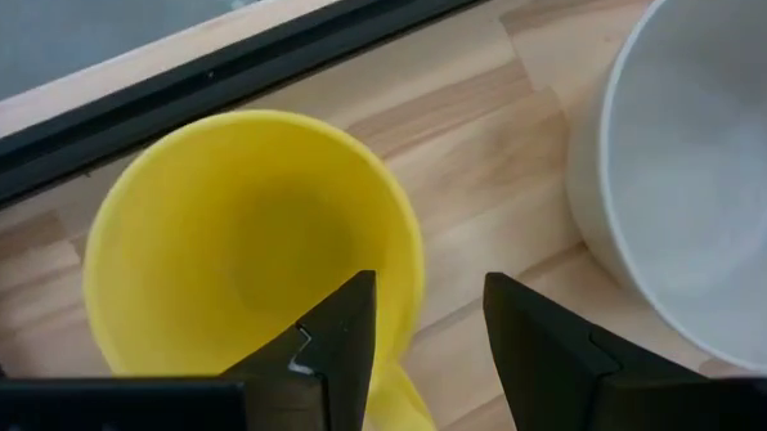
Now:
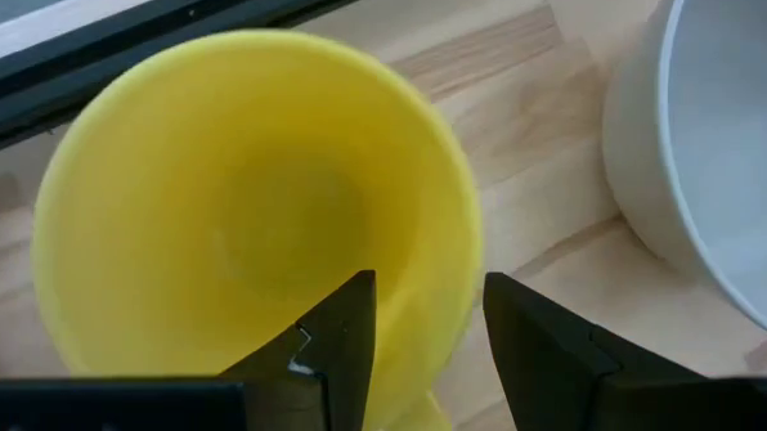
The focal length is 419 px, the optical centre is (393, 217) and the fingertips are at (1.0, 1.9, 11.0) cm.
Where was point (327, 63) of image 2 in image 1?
[305, 132]
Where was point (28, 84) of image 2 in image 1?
[74, 137]
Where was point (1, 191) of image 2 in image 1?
[47, 225]
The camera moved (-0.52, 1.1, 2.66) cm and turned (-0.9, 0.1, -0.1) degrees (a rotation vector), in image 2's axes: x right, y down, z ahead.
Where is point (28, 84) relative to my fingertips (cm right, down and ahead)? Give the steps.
Match in image 1: (74, 137)
Lens distortion: small
Corrected for the turn = (74, 137) rotated by (0.9, -0.1, 0.1) degrees = (72, 129)
Shift in y = 129 - 84 = 45 px
Pixels from centre = 129 - 217 = -88 px
Depth = (focal length * move down - pixels from centre * move ahead) / shift = (419 * 1.1 - (-88) * 2.66) / 45 = (460.9 - (-234.08)) / 45 = 694.98 / 45 = 15.4 cm
Right of the camera ≈ -13.6 cm
Down from the camera ≈ -5.0 cm
From the fingertips = (right, down, depth) - fingertips = (-13.6, -5.0, 15.4) - (1.0, 1.9, 11.0) = (-14.6, -6.9, 4.4) cm
Between the fingers? no
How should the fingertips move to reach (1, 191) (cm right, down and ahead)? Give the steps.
Match in image 1: (47, 225)
Lens distortion: small
Corrected for the turn = (47, 225) rotated by (0.9, -0.1, 0.1) degrees = (46, 218)
Shift in x = 46 - 1 = 45 px
Pixels from centre = 46 - 393 = -347 px
Depth = (focal length * move right - pixels from centre * move ahead) / shift = (419 * (-0.52) - (-347) * 2.66) / 45 = (-217.88 - (-923.02)) / 45 = 705.14 / 45 = 15.7 cm
Right of the camera ≈ -14.9 cm
Down from the camera ≈ -1.0 cm
From the fingertips = (right, down, depth) - fingertips = (-14.9, -1.0, 15.7) - (1.0, 1.9, 11.0) = (-15.9, -2.9, 4.7) cm
Between the fingers? no
